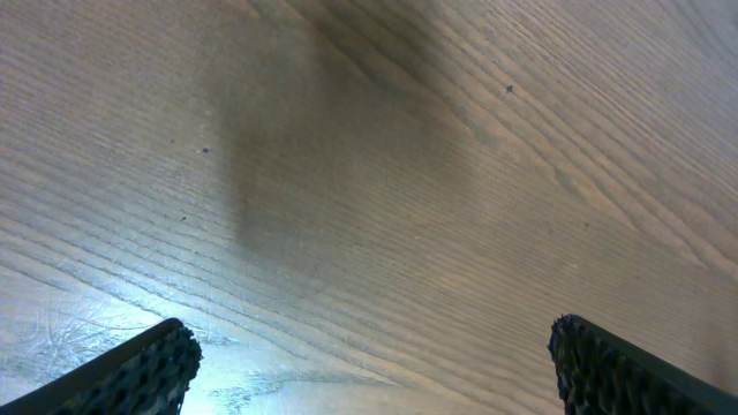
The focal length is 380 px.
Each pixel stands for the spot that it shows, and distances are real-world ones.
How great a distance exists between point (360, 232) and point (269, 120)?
0.089 meters

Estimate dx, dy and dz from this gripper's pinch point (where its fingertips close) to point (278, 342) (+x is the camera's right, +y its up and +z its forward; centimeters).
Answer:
(-5.6, -4.8, 13.1)

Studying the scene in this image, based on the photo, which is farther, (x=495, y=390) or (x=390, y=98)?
(x=495, y=390)

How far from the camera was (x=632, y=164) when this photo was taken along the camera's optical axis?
322mm

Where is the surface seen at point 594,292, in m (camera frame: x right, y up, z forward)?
(0.185, -0.070, 0.309)

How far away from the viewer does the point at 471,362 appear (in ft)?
0.888

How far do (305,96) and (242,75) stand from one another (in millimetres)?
37

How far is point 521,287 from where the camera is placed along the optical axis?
0.284m

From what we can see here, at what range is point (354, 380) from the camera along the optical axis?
24.2 centimetres

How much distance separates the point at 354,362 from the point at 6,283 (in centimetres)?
19.0

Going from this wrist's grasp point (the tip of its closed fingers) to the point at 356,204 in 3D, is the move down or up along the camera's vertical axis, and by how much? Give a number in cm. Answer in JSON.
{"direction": "up", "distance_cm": 3.6}

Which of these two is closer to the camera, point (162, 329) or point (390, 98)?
point (162, 329)

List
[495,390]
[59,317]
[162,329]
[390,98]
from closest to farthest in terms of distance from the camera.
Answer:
[162,329]
[59,317]
[390,98]
[495,390]

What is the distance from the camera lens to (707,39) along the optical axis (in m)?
0.354

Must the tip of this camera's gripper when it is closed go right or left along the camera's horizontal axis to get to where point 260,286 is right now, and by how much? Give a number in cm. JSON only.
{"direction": "left", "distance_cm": 6.6}

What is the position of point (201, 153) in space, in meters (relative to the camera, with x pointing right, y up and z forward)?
(-0.097, 0.031, 0.211)

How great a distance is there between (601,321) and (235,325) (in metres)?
0.289

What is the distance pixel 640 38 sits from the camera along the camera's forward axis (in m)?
0.325

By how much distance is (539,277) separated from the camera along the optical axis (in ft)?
0.951

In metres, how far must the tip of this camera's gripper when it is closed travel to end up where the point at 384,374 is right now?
0.172

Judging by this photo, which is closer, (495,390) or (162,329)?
(162,329)

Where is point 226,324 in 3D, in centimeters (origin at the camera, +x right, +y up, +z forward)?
(-8.5, -6.8, 21.6)

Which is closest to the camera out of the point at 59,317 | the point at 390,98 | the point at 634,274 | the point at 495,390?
the point at 59,317

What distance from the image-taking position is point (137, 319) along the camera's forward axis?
20.1 cm

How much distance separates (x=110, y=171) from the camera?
0.196 metres

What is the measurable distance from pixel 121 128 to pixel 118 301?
0.303 feet

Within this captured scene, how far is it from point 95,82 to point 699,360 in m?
0.527
